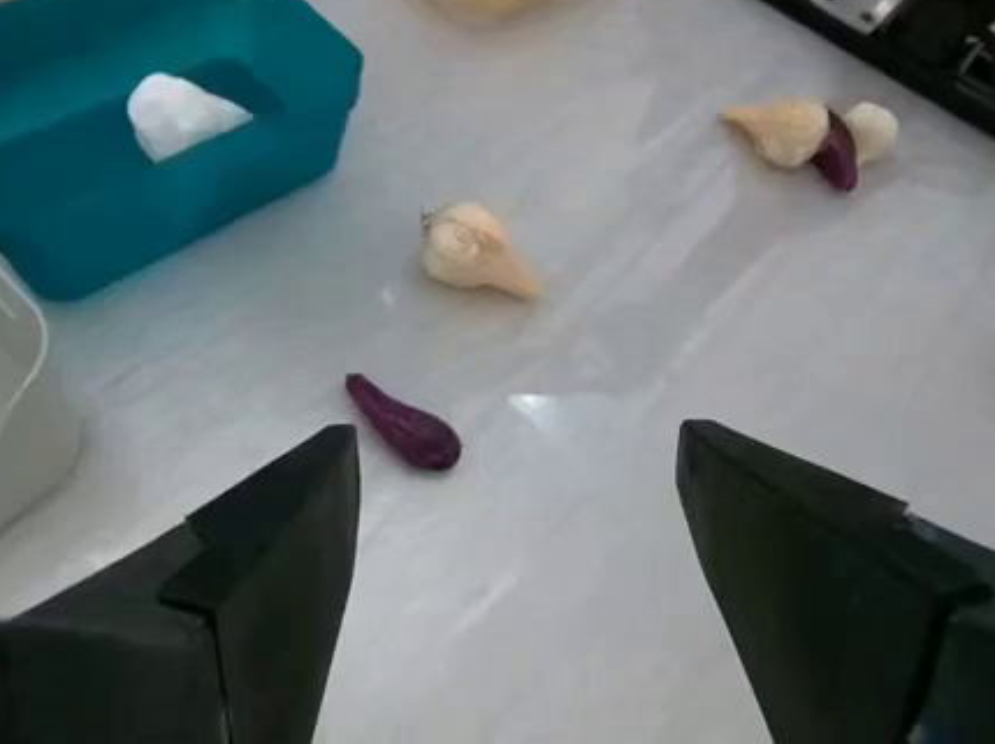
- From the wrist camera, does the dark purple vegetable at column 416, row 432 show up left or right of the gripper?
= left
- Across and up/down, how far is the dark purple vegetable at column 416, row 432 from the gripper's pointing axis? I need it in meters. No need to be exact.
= left 0.02, down 0.09
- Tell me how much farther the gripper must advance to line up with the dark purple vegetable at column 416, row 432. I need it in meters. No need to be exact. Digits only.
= 0.19
